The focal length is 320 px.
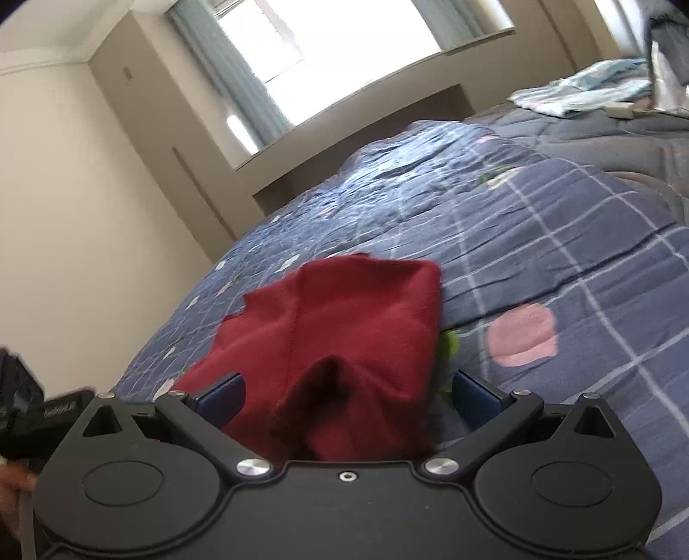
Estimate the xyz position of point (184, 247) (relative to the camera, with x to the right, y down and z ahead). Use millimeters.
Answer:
(-1079, -321, 1905)

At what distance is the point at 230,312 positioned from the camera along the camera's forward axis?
1.701 ft

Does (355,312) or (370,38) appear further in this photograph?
(370,38)

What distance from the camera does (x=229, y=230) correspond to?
6.460ft

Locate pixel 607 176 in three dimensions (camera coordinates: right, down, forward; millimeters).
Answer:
(221, -103, 195)

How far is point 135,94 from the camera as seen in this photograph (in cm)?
147.5

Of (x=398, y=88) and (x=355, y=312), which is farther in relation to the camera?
(x=398, y=88)

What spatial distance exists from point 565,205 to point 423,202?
208mm

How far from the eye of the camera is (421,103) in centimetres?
153.5

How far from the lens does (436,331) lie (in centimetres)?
16.6

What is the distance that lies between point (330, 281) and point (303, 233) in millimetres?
507

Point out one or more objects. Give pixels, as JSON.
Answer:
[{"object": "bright window", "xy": [345, 48]}]

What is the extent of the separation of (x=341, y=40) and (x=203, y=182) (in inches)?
53.53

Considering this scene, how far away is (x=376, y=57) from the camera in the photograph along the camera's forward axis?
1.739 m

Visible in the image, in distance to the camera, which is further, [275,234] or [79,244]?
[79,244]

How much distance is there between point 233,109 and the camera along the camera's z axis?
191.3 centimetres

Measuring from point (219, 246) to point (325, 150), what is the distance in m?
0.939

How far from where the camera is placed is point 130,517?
0.034 metres
